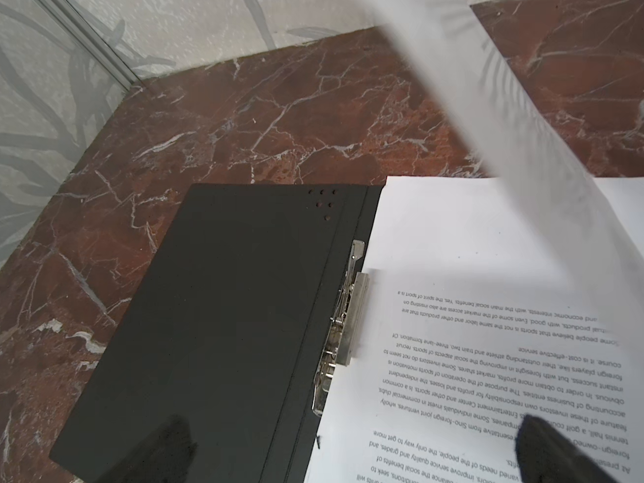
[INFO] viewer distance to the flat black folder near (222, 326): 328 mm.
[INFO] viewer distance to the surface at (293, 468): 240 mm.
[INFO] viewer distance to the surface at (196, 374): 315 mm.
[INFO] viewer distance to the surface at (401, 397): 228 mm.
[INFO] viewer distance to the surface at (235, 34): 610 mm.
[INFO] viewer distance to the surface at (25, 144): 662 mm.
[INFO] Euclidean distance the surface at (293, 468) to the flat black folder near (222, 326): 137 mm.
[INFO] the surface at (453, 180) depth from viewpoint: 294 mm.
